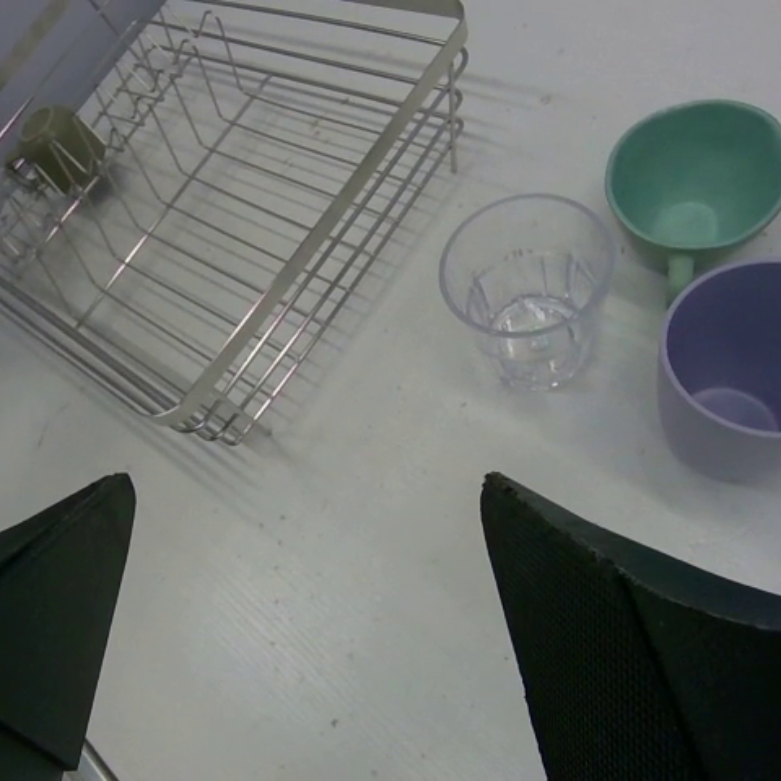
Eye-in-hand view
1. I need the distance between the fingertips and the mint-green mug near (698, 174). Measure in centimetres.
34.3
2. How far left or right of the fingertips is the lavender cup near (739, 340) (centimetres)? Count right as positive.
20.3
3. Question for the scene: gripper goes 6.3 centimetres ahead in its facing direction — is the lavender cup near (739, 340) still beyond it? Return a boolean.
true
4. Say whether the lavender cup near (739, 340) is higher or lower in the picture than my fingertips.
higher
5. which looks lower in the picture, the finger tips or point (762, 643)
point (762, 643)
